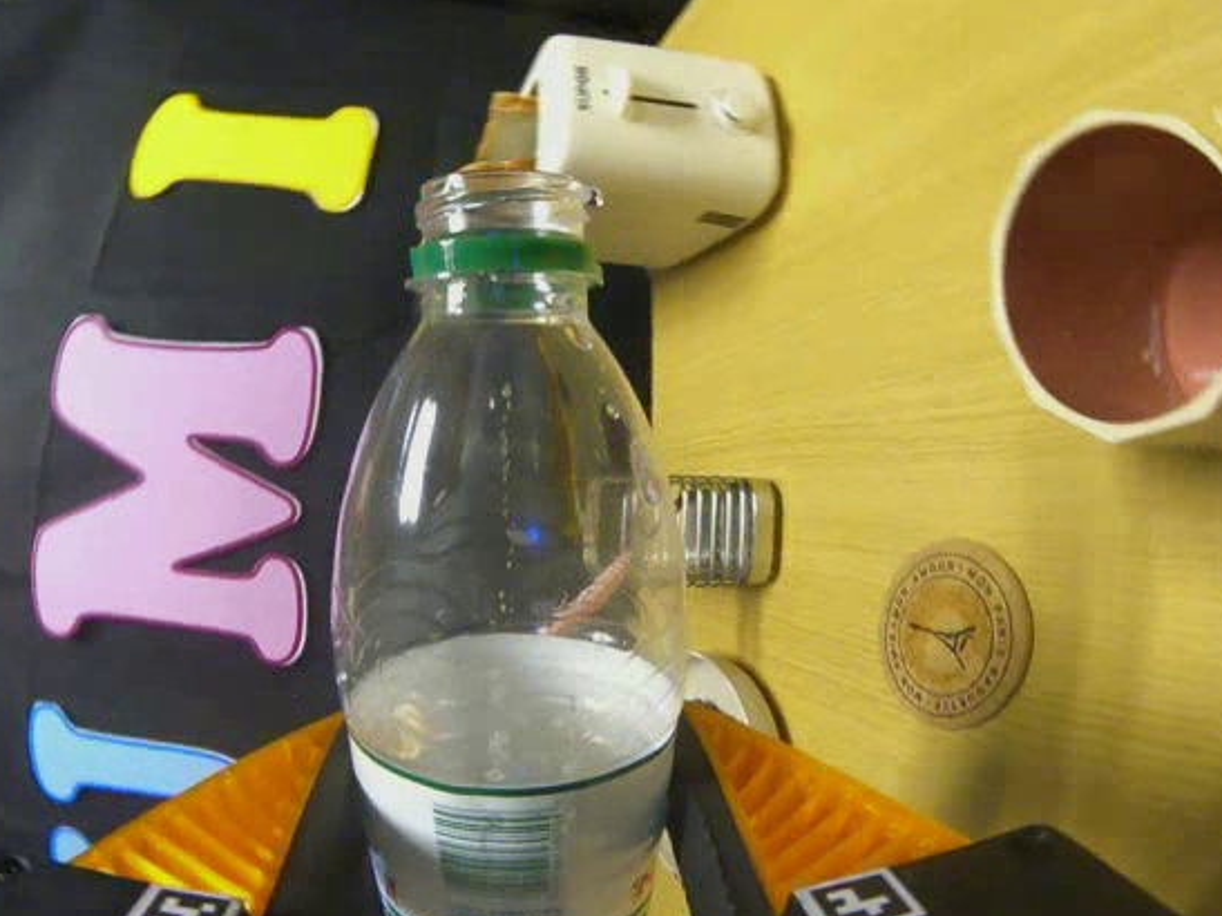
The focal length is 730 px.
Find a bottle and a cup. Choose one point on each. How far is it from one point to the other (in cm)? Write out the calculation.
Bottle: at (510, 539), depth ≈ 10.5 cm
Cup: at (1124, 260), depth ≈ 14.5 cm
Gap in the image plane ≈ 17.9 cm
Depth gap = 14.5 - 10.5 = 4.0 cm
Distance = √(gap in the image plane² + depth gap²) = √(17.9² + 4.0²) = 18.3 cm
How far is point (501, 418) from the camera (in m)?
0.109
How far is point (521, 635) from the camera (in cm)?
10.4
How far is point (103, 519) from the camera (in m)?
0.605
